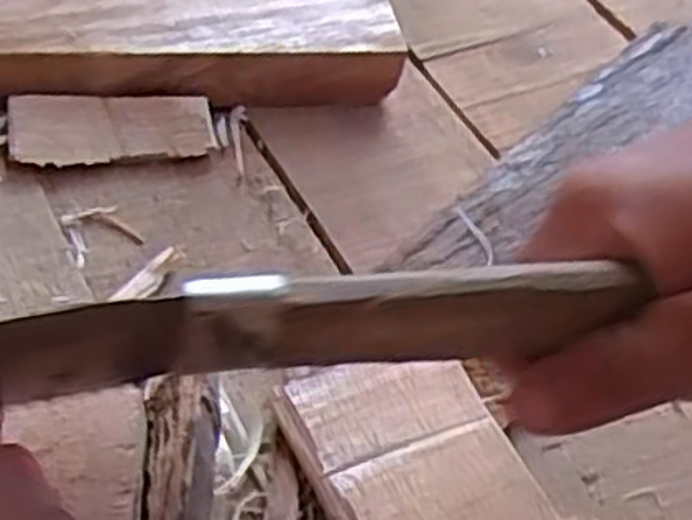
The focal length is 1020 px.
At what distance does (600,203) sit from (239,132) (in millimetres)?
220

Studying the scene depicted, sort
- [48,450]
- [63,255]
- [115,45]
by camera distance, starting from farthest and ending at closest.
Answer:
1. [115,45]
2. [63,255]
3. [48,450]

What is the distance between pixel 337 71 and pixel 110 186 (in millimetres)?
106

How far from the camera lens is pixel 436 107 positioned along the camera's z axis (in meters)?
0.448

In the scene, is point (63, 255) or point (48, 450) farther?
point (63, 255)

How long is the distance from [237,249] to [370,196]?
6.1 centimetres

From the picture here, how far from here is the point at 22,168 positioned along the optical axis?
38.0 cm

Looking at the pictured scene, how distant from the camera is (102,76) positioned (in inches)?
15.71

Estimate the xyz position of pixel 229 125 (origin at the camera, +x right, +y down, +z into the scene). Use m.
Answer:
(-0.048, -0.055, 0.419)

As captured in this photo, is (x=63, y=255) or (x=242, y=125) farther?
(x=242, y=125)

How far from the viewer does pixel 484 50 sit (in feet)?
1.574

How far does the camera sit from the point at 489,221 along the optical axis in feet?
1.267

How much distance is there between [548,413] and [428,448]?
0.264ft

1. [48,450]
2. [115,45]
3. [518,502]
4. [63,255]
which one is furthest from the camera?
[115,45]

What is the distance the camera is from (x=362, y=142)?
0.427 metres

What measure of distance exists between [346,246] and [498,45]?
6.11 inches

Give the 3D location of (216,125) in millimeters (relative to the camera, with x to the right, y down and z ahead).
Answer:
(-54, -56, 419)

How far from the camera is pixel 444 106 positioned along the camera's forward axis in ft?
1.473

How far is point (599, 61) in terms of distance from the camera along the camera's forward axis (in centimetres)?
48.2

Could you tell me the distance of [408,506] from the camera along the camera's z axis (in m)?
0.296

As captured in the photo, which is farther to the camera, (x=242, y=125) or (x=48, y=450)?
(x=242, y=125)

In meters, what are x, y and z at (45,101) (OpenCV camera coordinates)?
(-0.119, -0.063, 0.395)

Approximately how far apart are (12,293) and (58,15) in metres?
0.125
